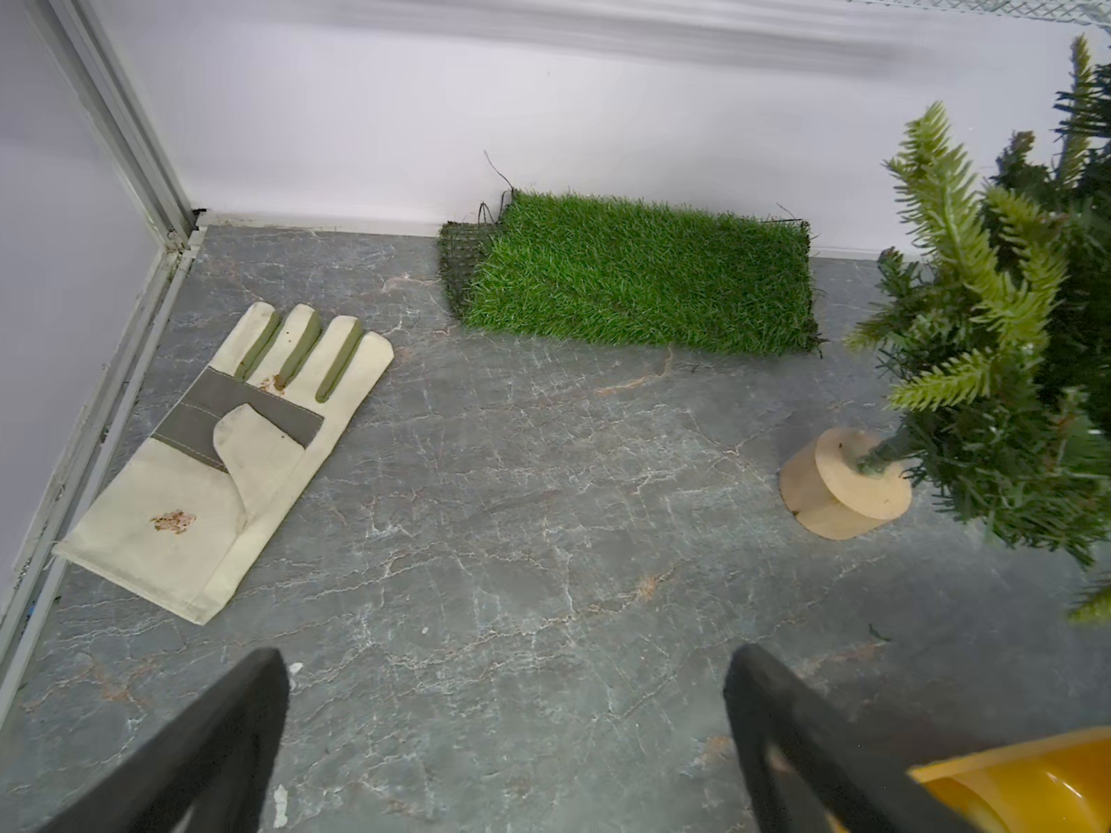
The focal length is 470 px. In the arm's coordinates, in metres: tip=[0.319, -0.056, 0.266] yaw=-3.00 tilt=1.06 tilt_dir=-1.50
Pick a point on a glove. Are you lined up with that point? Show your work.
Glove: at (228, 461)
Spot straight below the gripper: (453, 725)
Offset right in the image ≈ -0.183 m
Offset up in the image ≈ 0.164 m
Image right, in the arm's axes = (cos(yaw), sin(yaw)) = (cos(-3.00), sin(-3.00)) = (-0.990, -0.141)
Image up, in the arm's axes = (-sin(yaw), cos(yaw)) = (0.141, -0.990)
Move = offset right × image right + offset up × image up = -0.183 × (-0.990, -0.141) + 0.164 × (0.141, -0.990) = (0.204, -0.137) m
Goal = tip + move = (0.319, -0.056) + (0.204, -0.137) = (0.523, -0.193) m
Length of the move = √(0.204² + (-0.137)²) = 0.246 m
Lined up (within 0.02 m)? 0.246 ≥ 0.02, so no
